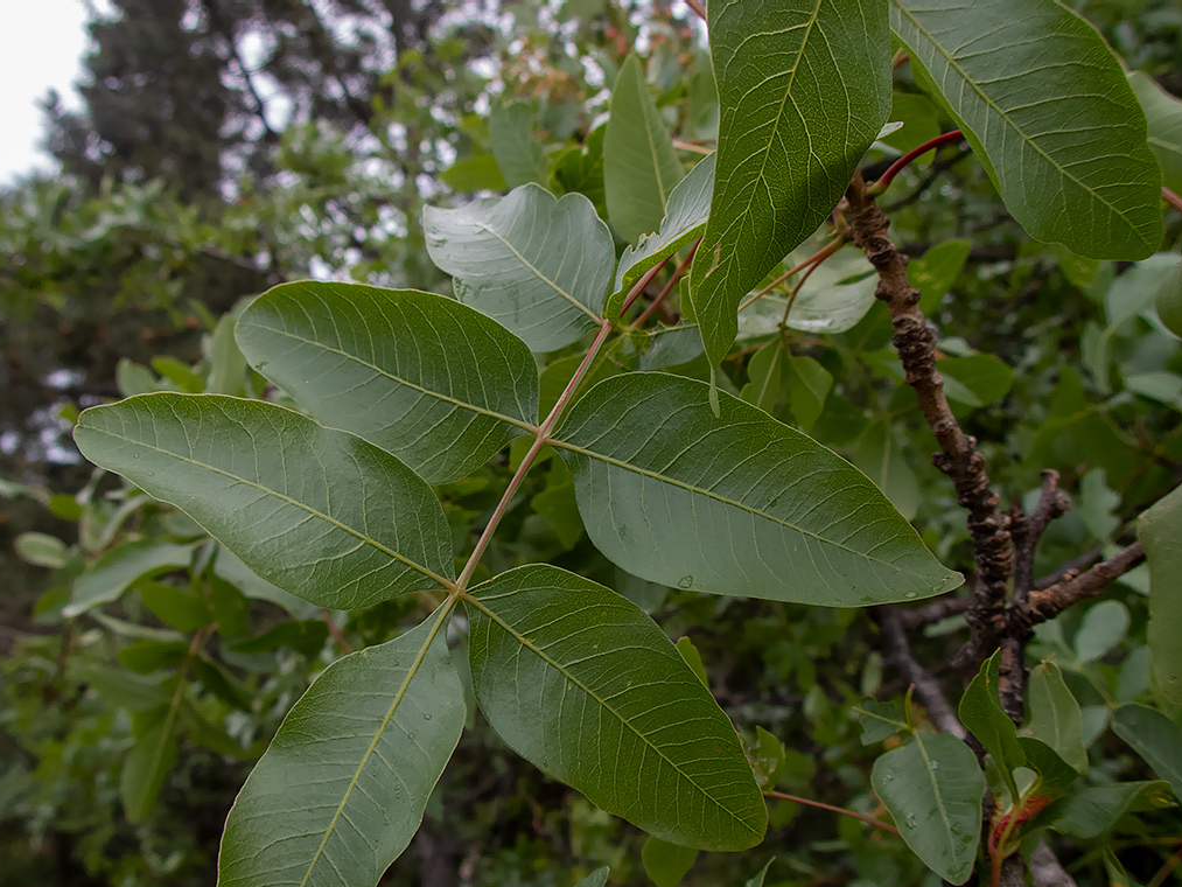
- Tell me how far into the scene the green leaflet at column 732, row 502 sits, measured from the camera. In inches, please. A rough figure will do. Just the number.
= 5
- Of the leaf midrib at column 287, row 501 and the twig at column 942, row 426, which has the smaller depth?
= leaf midrib
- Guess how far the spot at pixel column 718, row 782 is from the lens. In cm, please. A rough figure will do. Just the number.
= 13
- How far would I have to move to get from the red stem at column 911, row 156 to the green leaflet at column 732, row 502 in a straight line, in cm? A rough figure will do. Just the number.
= 7
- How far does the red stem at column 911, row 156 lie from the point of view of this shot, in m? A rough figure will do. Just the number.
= 0.15
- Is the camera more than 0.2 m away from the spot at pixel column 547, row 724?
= nope
